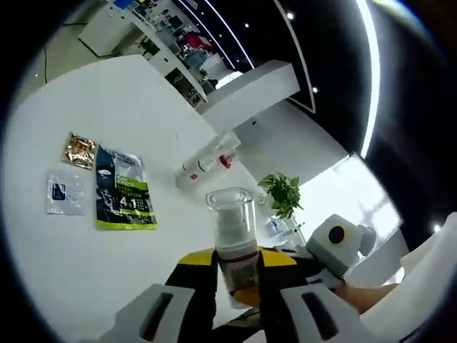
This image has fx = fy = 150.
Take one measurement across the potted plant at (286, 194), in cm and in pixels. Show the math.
Physical span ≈ 31.1 cm
Edges: (275, 175), (294, 208)
Apparent span = √((294 − 275)² + (208 − 175)²) = 38 px
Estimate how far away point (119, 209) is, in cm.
17.7
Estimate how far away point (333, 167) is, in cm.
241.3
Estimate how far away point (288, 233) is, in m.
1.234
